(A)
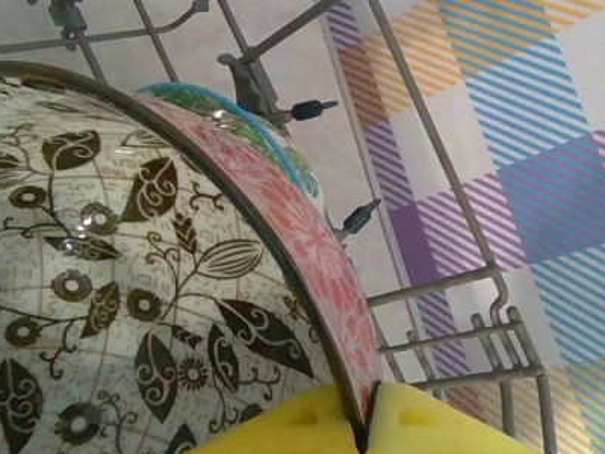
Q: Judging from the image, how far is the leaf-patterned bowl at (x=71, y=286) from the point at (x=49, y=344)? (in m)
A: 0.015
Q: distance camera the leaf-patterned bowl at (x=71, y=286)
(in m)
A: 0.158
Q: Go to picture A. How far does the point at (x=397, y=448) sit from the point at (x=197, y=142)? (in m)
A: 0.052
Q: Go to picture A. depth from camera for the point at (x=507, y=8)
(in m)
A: 0.489
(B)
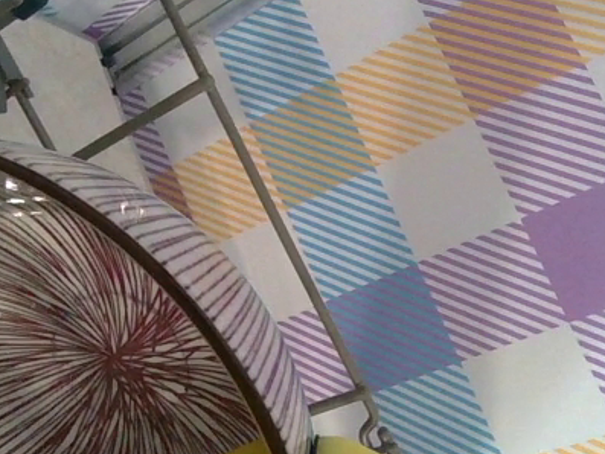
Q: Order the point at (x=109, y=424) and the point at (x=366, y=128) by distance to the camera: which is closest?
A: point at (x=109, y=424)
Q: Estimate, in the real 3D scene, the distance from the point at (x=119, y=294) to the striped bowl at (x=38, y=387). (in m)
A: 0.033
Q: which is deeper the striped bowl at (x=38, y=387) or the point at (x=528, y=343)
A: point at (x=528, y=343)
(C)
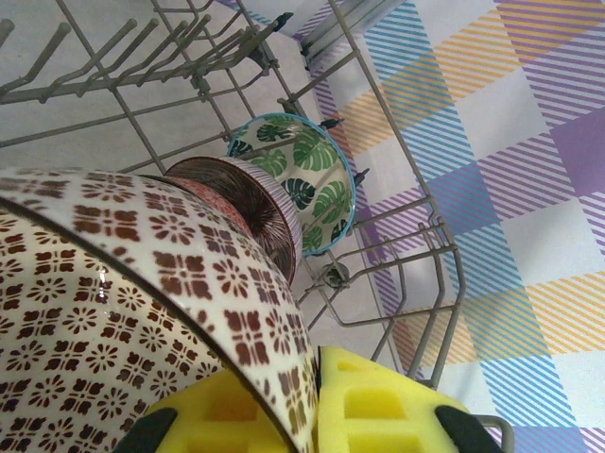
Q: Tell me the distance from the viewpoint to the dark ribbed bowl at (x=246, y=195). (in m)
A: 0.207
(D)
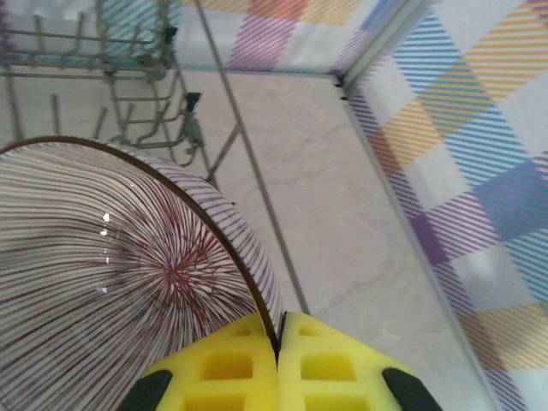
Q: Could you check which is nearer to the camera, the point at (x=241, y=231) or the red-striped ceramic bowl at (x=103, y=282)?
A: point at (x=241, y=231)
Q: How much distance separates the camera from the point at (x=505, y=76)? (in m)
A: 0.443
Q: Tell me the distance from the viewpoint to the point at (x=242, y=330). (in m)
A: 0.080
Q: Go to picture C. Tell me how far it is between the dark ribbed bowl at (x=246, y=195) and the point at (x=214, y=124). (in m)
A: 0.219
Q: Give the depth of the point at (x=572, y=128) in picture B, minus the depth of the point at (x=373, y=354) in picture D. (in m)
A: 0.391
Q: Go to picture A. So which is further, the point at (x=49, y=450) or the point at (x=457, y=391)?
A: point at (x=457, y=391)
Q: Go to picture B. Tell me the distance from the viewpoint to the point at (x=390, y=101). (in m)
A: 0.505
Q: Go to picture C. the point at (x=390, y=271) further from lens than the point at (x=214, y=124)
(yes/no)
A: yes
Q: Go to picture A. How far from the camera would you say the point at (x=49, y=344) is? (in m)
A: 0.158
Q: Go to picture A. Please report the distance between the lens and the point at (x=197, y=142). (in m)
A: 0.091
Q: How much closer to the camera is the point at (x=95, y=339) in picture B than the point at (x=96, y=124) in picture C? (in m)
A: 0.156
